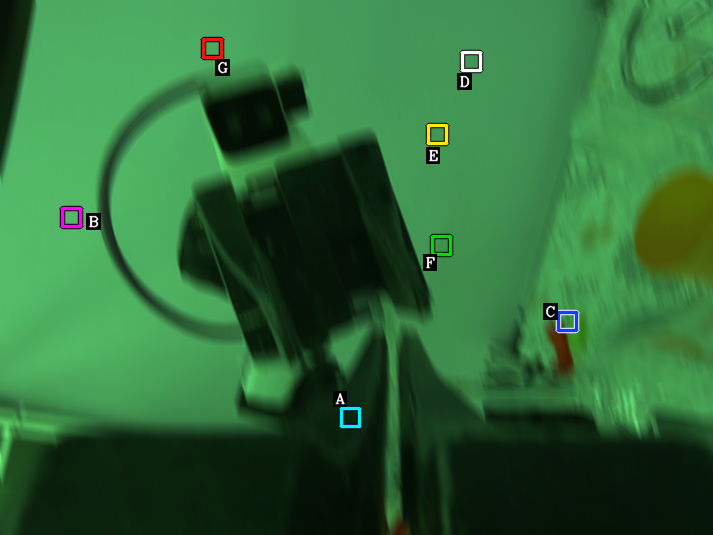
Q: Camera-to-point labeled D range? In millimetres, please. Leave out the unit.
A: 899
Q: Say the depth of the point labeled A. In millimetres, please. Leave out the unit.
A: 77
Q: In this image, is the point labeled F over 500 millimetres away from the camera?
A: yes
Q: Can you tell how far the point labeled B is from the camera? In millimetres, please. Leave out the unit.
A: 849
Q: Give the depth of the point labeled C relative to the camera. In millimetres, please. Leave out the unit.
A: 728
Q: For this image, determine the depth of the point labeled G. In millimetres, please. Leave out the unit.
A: 846
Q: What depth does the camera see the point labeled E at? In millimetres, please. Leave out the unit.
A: 905
